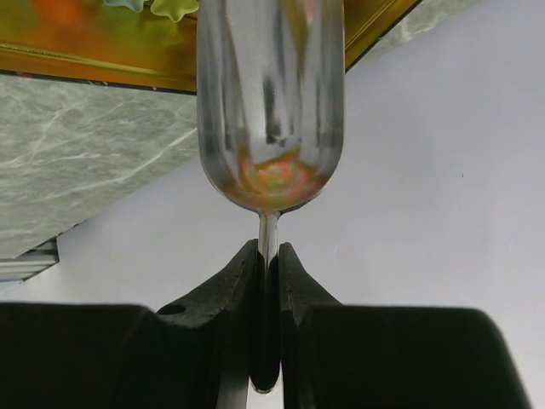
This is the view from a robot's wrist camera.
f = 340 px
range to the surface at column 450, row 120 (mm): 277
the surface at column 484, row 175–the surface at column 347, row 49 distance (mm): 171
viewer distance to the surface at column 382, row 35 (mm): 154
the surface at column 26, row 89 ↔ the surface at column 106, row 268 distance (mm): 292
the surface at column 484, row 175 distance from viewpoint (mm): 264
the surface at column 26, row 89 vs the surface at column 120, row 29 closest: surface at column 120, row 29
measured depth of the surface at column 106, row 268 (mm): 419
the surface at column 347, row 49 distance from viewpoint (mm): 166
